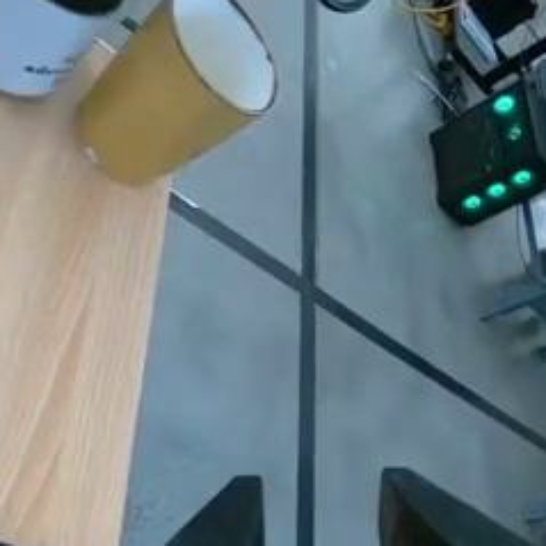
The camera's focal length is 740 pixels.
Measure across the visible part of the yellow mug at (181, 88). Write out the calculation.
Physical span ≈ 14.1 cm
Edge pixels: (101, 169), (249, 21)
Span in pixels = √((249 − 101)² + (169 − 21)²) = 209 px
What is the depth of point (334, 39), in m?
3.141
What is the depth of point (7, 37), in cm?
44.4
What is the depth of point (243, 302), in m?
2.181
